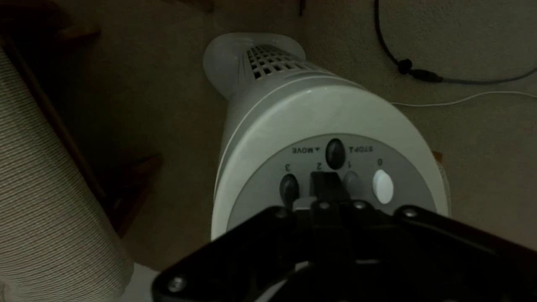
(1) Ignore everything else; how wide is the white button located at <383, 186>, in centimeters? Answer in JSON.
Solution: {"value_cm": 1.2}
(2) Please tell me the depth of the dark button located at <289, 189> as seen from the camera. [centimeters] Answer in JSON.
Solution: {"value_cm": 16.6}
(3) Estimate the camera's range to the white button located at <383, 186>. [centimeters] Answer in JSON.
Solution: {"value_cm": 17.2}
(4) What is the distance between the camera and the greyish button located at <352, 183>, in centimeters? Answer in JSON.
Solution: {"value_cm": 16.9}
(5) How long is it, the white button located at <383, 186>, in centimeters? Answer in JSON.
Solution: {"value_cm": 1.9}
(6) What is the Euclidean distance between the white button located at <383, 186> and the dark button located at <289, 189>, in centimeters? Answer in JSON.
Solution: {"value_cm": 5.3}
